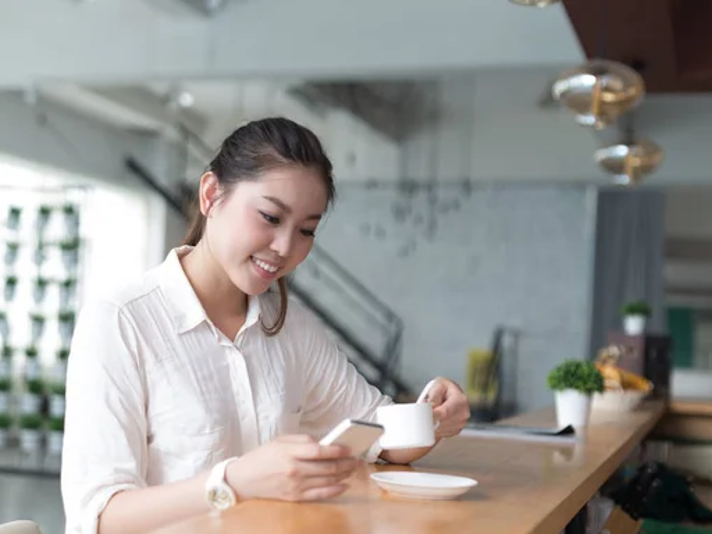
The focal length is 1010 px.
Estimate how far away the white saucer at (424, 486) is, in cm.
163.5
